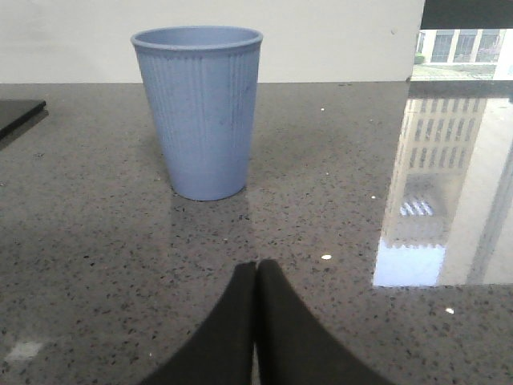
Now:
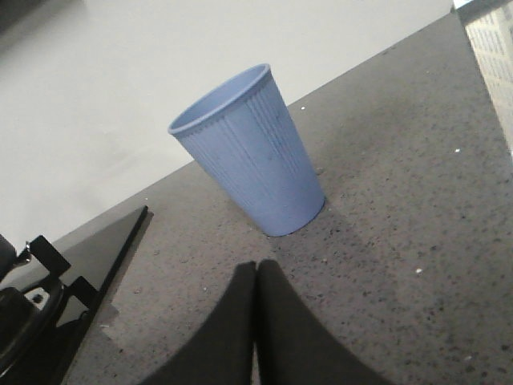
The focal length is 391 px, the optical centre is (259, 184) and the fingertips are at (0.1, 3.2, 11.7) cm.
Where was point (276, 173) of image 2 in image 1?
[220, 139]
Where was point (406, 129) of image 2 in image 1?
[338, 159]
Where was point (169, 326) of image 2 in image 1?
[29, 235]
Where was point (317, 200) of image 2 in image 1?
[239, 183]
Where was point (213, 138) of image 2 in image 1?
[179, 73]
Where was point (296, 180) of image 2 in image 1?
[233, 155]
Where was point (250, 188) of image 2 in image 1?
[187, 140]
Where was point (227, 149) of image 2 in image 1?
[186, 91]
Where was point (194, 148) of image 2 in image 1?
[152, 72]
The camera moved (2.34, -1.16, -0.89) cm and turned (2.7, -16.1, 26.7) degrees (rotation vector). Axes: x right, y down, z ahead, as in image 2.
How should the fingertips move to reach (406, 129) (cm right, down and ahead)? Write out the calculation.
In image 1: (338, 159)
Lens distortion: small
Corrected for the turn = (338, 159) rotated by (-2.7, 16.1, -26.7) degrees = (440, 113)
Disparity in x = 440 - 406 = 34 px
Pixels from centre = 440 - 259 = 181 px
Depth = (focal length * move right - pixels from centre * move ahead) / disparity = (391 * 2.34 - 181 * (-0.89)) / 34 = (914.94 - (-161.09)) / 34 = 1076.03 / 34 = 31.6 cm
Right of the camera = (x - centre x) * depth / focal length = (406 - 259) * 31.6 / 391 = 11.9 cm
Down from the camera = (y - centre y) * depth / focal length = (129 - 184) * 31.6 / 391 = -4.4 cm
From the fingertips = (right, down, depth) - fingertips = (11.9, -4.4, 31.6) - (0.1, 3.2, 11.7) = (11.8, -7.6, 19.9) cm
Between the fingers? no
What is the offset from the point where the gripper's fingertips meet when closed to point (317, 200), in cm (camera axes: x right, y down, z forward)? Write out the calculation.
In image 1: (239, 183)
Lens distortion: small
Corrected for the turn = (239, 183) rotated by (-2.7, 16.1, -26.7) degrees = (353, 185)
Disparity in x = 353 - 317 = 36 px
Pixels from centre = 353 - 259 = 94 px
Depth = (focal length * move right - pixels from centre * move ahead) / disparity = (391 * 2.34 - 94 * (-0.89)) / 36 = (914.94 - (-83.66)) / 36 = 998.6 / 36 = 27.7 cm
Right of the camera = (x - centre x) * depth / focal length = (317 - 259) * 27.7 / 391 = 4.1 cm
Down from the camera = (y - centre y) * depth / focal length = (200 - 184) * 27.7 / 391 = 1.1 cm
From the fingertips = (right, down, depth) - fingertips = (4.1, 1.1, 27.7) - (0.1, 3.2, 11.7) = (4.0, -2.1, 16.0) cm
Between the fingers? no
